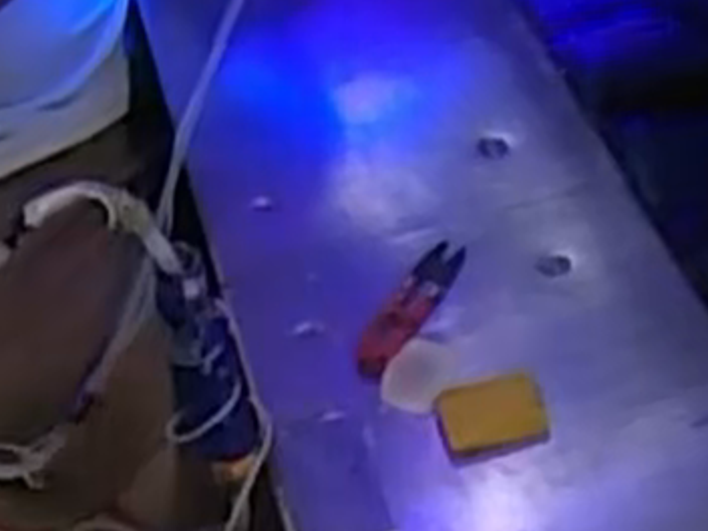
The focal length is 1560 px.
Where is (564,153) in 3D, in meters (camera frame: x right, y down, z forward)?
(0.125, -0.066, 0.923)

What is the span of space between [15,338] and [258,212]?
0.211 m

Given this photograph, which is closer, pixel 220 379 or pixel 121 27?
pixel 220 379

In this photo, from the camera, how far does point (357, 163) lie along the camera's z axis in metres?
0.976

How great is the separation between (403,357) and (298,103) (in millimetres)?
258

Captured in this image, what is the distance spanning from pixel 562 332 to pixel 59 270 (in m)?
0.352

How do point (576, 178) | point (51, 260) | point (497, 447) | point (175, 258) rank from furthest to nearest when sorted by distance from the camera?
1. point (51, 260)
2. point (576, 178)
3. point (497, 447)
4. point (175, 258)

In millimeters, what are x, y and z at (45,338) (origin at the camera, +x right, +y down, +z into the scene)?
(-198, 46, 1035)

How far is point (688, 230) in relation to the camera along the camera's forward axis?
919 mm

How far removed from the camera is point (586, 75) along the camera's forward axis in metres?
1.066

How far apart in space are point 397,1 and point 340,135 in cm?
13.4

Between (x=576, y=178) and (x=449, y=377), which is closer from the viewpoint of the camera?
(x=449, y=377)

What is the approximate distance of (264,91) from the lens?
1.003 meters

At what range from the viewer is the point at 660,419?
77.7 cm

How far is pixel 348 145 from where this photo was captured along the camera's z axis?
3.246ft

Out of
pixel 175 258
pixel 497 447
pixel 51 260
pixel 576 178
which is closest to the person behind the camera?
pixel 175 258

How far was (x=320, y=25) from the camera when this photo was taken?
1.044 meters

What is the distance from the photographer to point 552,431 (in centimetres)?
76.5

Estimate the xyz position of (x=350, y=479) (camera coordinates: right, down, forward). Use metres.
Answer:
(-0.001, 0.101, 0.754)

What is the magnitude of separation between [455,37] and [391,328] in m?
0.308

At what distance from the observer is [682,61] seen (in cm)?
104.9

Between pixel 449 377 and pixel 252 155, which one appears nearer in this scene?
pixel 449 377
